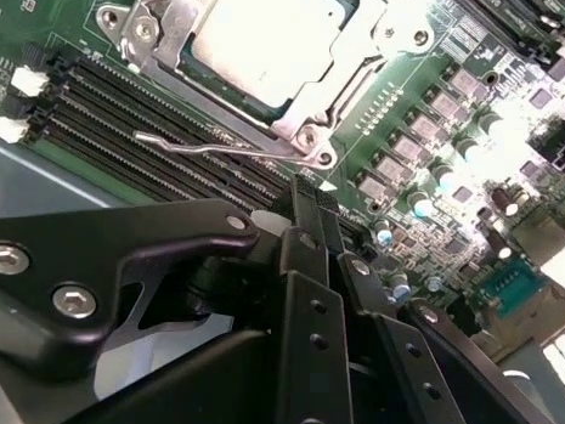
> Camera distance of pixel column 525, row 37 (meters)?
0.172 meters
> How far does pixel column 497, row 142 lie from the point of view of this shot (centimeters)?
19.6 centimeters
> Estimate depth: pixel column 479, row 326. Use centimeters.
21.5 centimeters
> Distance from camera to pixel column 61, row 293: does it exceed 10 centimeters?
no
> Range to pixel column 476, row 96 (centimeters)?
18.6 centimeters
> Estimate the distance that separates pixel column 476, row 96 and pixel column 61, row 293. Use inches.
6.6 inches
